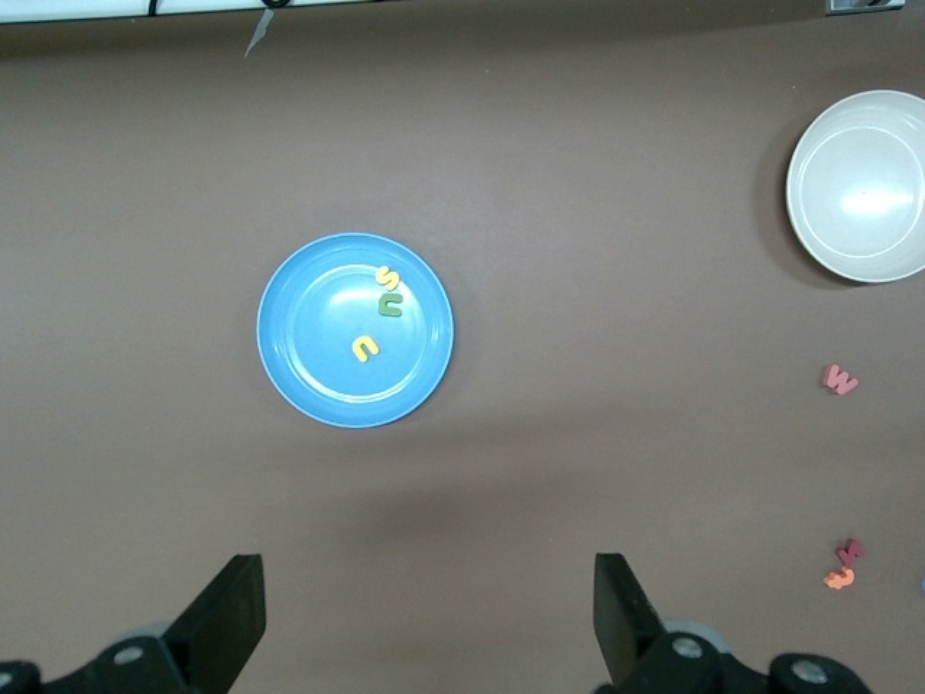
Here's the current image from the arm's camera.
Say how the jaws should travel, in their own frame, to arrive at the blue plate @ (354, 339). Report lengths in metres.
0.11 meters to the left, then 0.04 meters up, then 0.42 meters forward.
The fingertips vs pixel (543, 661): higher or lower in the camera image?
Higher.
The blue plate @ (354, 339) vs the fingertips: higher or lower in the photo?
Higher.
